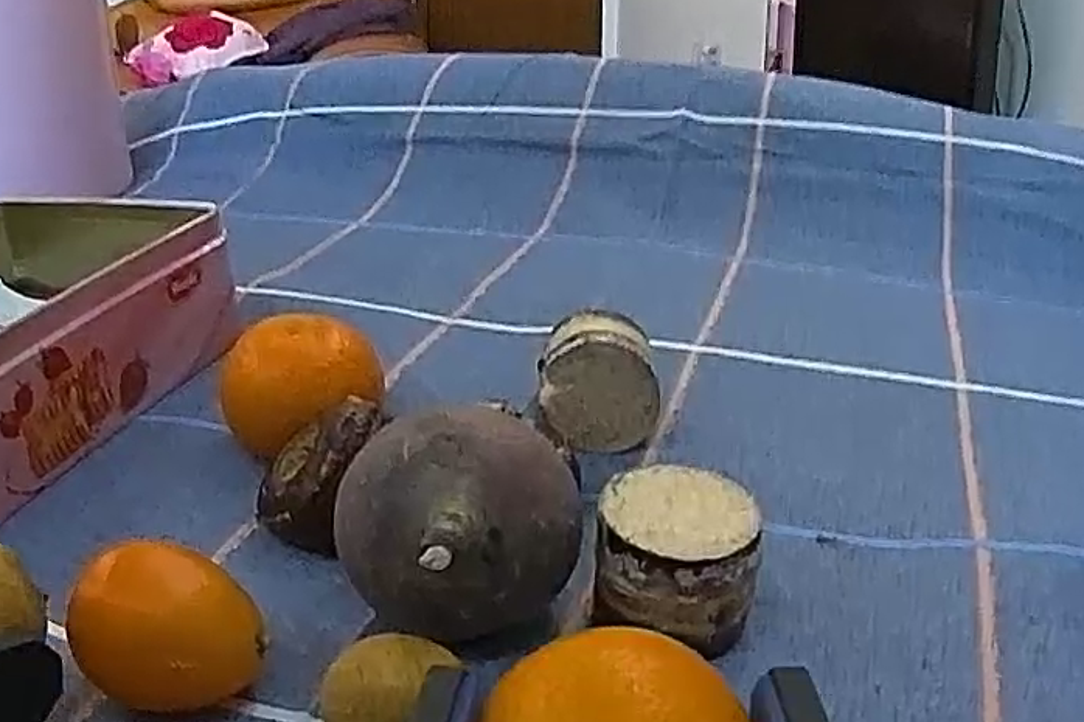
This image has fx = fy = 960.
A straight line from the small yellow-green fruit @ (368, 691) to the large dark purple fruit @ (455, 516) would be 34mm long.
The large dark purple fruit @ (455, 516) sits 163mm from the camera.
The real-world width of the large dark purple fruit @ (455, 516) is close to 47mm.
The camera is separated from the small yellow-green fruit @ (368, 691) by 156mm.
